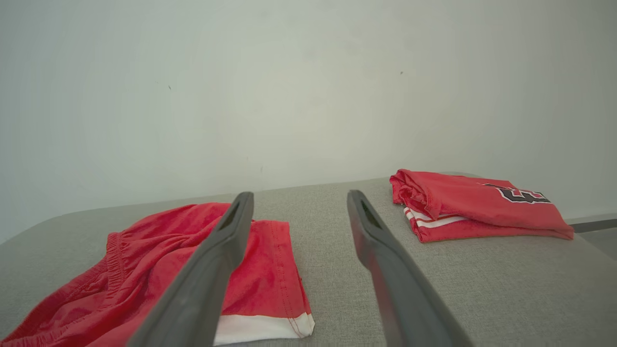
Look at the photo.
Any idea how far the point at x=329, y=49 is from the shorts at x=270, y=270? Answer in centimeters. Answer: 52.9cm.
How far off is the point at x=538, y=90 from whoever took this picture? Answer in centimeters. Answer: 56.6cm.
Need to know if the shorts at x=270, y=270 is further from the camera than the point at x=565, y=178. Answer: No.
